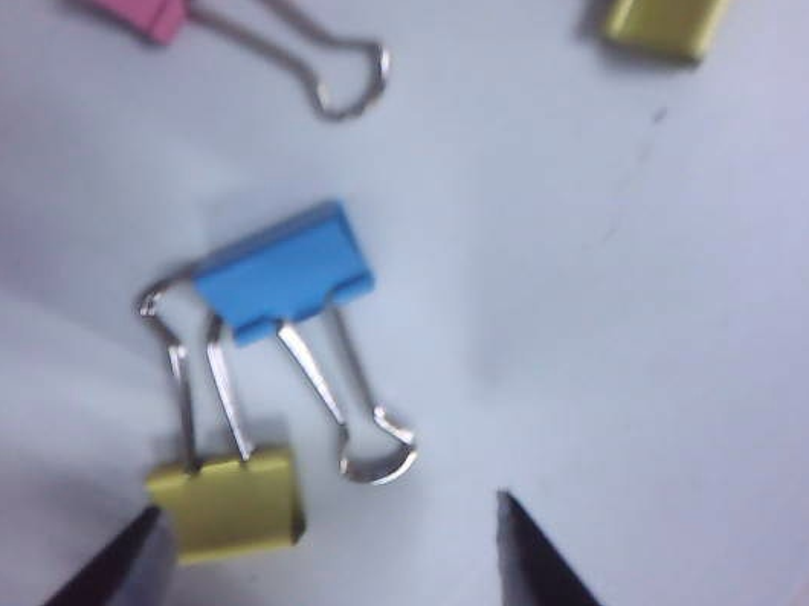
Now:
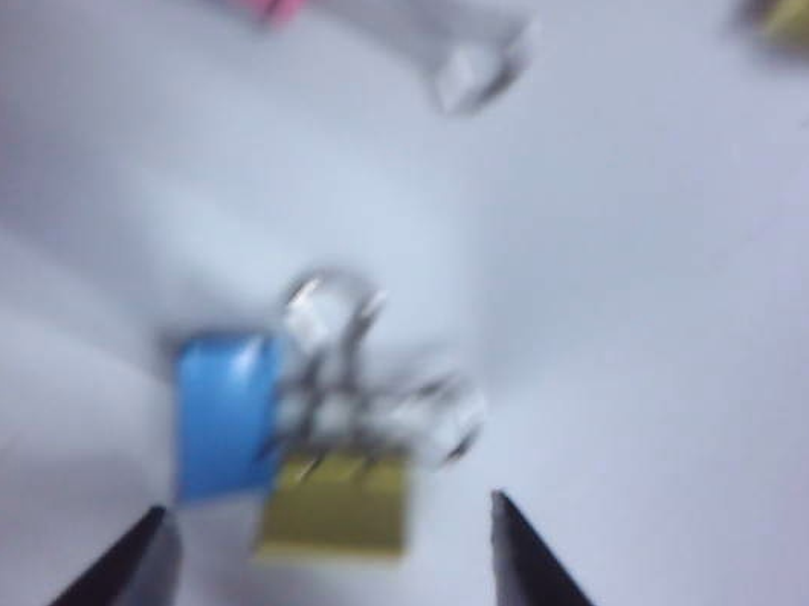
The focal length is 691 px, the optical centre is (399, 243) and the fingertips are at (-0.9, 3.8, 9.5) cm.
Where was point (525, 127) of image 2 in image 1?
[397, 135]
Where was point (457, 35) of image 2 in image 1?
[327, 53]
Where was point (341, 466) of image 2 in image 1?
[224, 462]
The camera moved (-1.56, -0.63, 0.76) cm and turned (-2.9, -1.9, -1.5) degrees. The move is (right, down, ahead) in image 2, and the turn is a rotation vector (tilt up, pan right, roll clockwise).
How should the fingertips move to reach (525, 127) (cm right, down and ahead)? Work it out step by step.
In image 1: (397, 135)
Lens distortion: small
With the camera's turn undone = (397, 135) rotated by (2.9, 1.9, 1.5) degrees = (423, 99)
Shift in x = 423 - 525 = -102 px
Pixels from centre = 423 - 399 = 24 px
Depth = (focal length × move right - pixels from centre × move ahead) / shift = (691 × (-1.56) - 24 × 0.76) / (-102) = (-1077.96 - 18.24) / (-102) = -1096.2 / (-102) = 10.7 cm
Right of the camera = (x - centre x) × depth / focal length = (525 - 399) × 10.7 / 691 = 2.0 cm
Down from the camera = (y - centre y) × depth / focal length = (127 - 243) × 10.7 / 691 = -1.8 cm
From the fingertips = (right, down, depth) - fingertips = (2.0, -1.8, 10.7) - (-0.9, 3.8, 9.5) = (2.9, -5.6, 1.2) cm
Between the fingers? no
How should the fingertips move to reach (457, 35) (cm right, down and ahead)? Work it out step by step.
In image 1: (327, 53)
Lens distortion: small
With the camera's turn undone = (327, 53) rotated by (2.9, 1.9, 1.5) degrees = (355, 14)
Shift in x = 355 - 457 = -102 px
Pixels from centre = 355 - 399 = -44 px
Depth = (focal length × move right - pixels from centre × move ahead) / shift = (691 × (-1.56) - (-44) × 0.76) / (-102) = (-1077.96 - (-33.44)) / (-102) = -1044.52 / (-102) = 10.2 cm
Right of the camera = (x - centre x) × depth / focal length = (457 - 399) × 10.2 / 691 = 0.9 cm
Down from the camera = (y - centre y) × depth / focal length = (35 - 243) × 10.2 / 691 = -3.1 cm
From the fingertips = (right, down, depth) - fingertips = (0.9, -3.1, 10.2) - (-0.9, 3.8, 9.5) = (1.8, -6.9, 0.7) cm
Between the fingers? no
